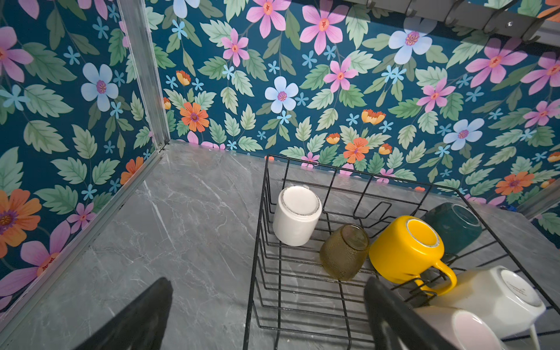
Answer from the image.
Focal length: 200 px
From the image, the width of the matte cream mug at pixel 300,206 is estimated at 3.1in.
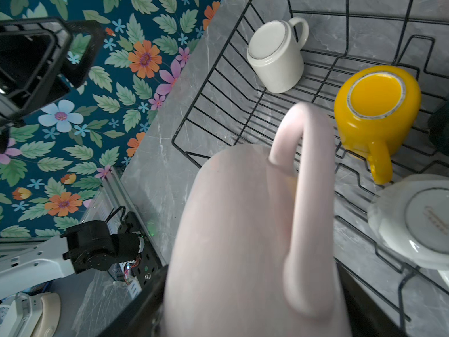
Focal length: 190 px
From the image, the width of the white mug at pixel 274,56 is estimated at 3.8in.
